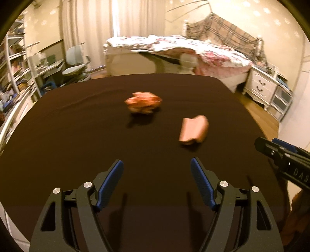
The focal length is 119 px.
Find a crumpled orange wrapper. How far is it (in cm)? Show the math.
Pixel: (143, 102)
Endpoints: (143, 114), (143, 92)
Size in the image = 114 − 92 = 22 px
Real size ≈ 3.9 cm
Distance from the camera = focal length × real size / size in the image = 119 × 3.9 / 22 = 21.1 cm
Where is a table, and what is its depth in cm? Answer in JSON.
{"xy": [77, 136], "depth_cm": 18.8}
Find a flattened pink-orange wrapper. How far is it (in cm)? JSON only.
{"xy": [193, 129], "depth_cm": 17.3}
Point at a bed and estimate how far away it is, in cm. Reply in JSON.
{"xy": [193, 52], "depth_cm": 46.5}
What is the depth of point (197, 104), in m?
0.248
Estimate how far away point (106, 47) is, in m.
1.445
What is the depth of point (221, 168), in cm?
14.5
